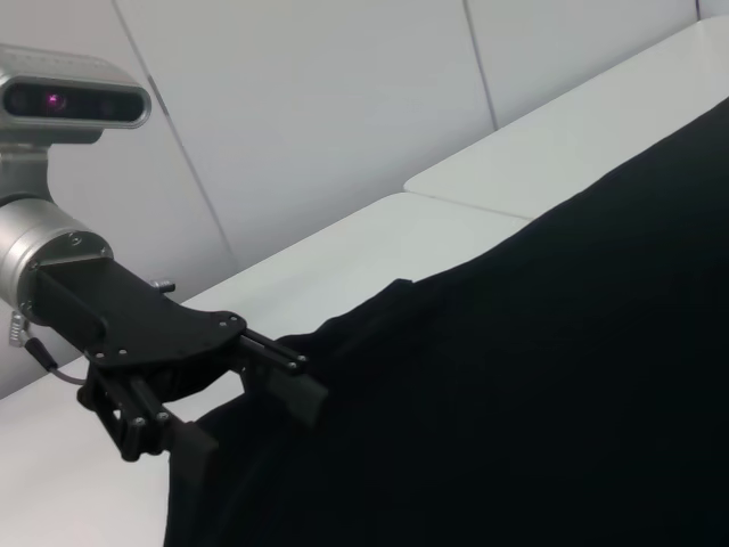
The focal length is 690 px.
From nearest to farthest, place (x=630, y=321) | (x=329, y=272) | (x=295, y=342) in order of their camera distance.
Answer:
1. (x=630, y=321)
2. (x=295, y=342)
3. (x=329, y=272)

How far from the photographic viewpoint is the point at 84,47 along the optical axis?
66.8 cm

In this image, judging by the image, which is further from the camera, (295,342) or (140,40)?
(140,40)

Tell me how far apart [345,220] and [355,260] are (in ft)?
0.417

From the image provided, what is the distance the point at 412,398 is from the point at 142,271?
16.05 inches

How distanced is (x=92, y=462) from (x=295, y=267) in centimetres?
29.0

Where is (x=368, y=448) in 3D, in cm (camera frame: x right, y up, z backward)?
(-0.2, -10.5, -42.0)

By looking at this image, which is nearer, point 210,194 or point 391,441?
point 391,441

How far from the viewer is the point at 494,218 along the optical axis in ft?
2.197

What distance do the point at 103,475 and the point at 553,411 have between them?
0.316m

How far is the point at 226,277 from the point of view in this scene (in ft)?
2.591

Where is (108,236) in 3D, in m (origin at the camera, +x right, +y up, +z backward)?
(-0.272, 0.040, -0.718)

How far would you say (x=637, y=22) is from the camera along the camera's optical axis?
3.226 ft

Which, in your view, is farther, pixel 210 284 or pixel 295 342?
pixel 210 284

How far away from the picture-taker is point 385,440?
422 millimetres

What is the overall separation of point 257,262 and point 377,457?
0.433 meters

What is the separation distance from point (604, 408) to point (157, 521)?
276 mm

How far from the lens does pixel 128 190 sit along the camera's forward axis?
71.9cm

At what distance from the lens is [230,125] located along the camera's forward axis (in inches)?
29.76

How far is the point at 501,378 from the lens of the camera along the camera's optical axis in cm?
44.0

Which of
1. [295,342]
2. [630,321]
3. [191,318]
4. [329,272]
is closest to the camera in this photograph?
[191,318]

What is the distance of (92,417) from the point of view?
0.575m

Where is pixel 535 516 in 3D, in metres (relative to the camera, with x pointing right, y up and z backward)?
(0.080, -0.118, -0.339)
